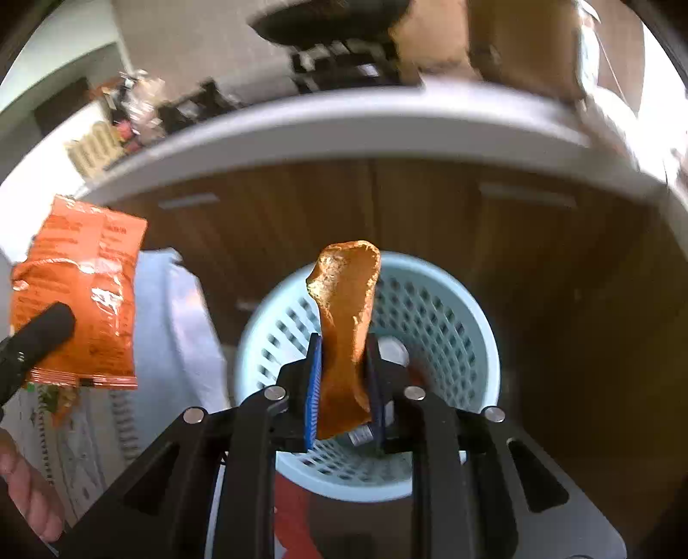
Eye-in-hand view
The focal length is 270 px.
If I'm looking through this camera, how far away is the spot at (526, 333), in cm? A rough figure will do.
51 centimeters.
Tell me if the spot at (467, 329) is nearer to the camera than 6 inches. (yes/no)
No.
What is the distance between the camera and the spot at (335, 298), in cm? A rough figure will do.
12 centimeters.
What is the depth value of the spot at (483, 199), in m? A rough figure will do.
0.29 meters.
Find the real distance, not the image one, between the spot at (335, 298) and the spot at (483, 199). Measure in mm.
268 millimeters.
